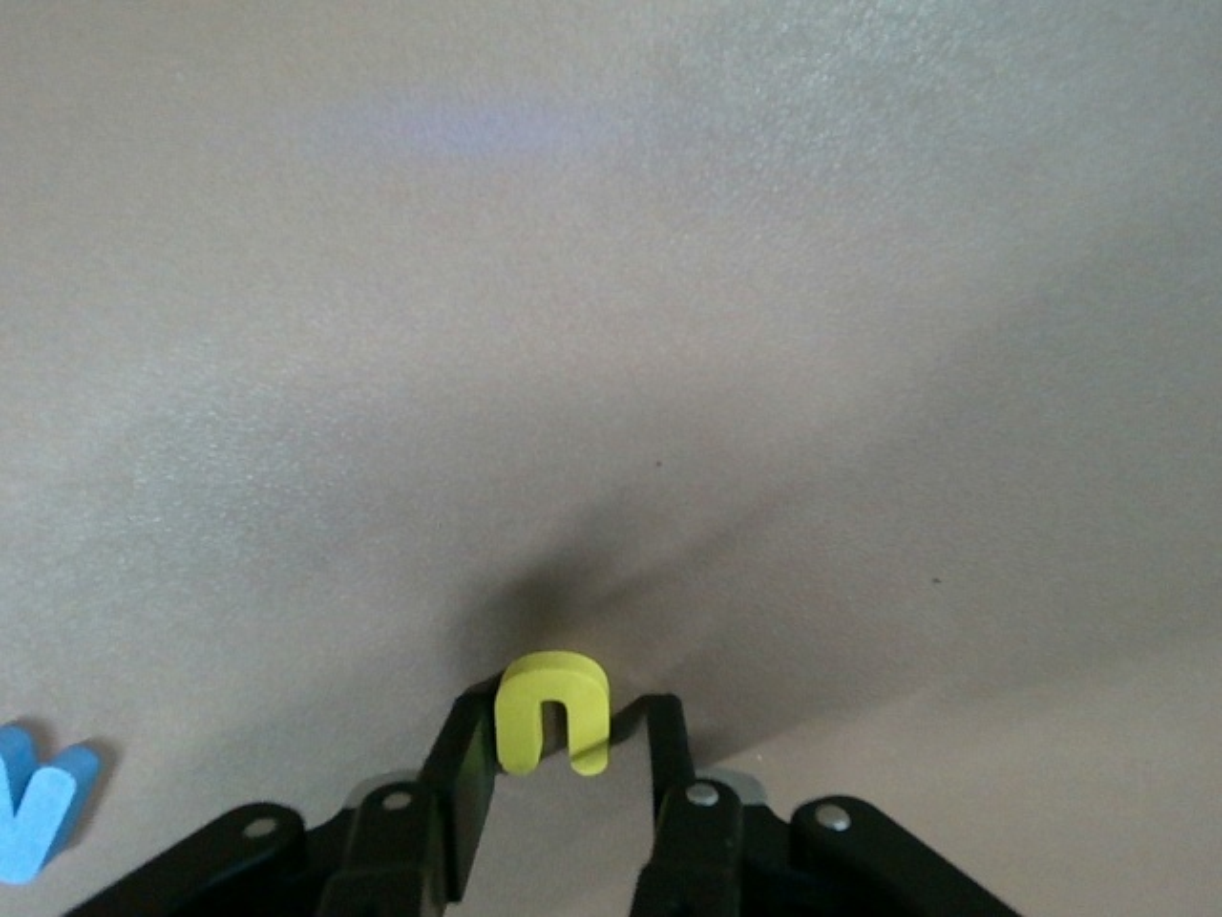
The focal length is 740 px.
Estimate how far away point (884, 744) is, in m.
0.158
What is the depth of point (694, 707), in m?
0.157
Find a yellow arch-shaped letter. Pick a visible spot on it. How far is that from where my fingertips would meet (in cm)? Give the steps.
Where the fingertips would meet: pixel (566, 730), depth ≈ 16.4 cm
Yellow arch-shaped letter: pixel (569, 679), depth ≈ 14.8 cm
Ahead = object depth − fingertip depth = 14.8 − 16.4 = -1.6 cm
Right of the fingertips ≈ 0.2 cm
Down from the fingertips ≈ -1.6 cm
Straight-line distance = √(ahead² + right² + down²) = √((-1.6)² + 0.2² + (-1.6)²) = 2.3 cm
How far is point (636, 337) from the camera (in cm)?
14.0
